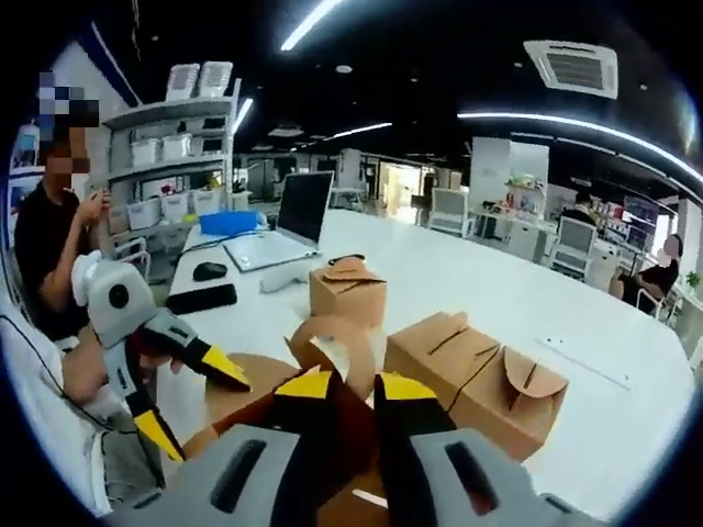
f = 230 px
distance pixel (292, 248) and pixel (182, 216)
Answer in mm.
Straight line: 1673 millimeters.
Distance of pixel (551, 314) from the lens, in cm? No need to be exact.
Looks like 40 centimeters.
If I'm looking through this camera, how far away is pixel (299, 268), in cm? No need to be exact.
I'd estimate 53 centimeters.
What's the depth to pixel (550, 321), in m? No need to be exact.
It's roughly 0.37 meters from the lens.
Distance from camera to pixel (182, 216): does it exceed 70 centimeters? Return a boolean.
true
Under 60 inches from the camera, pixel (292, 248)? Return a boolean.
true
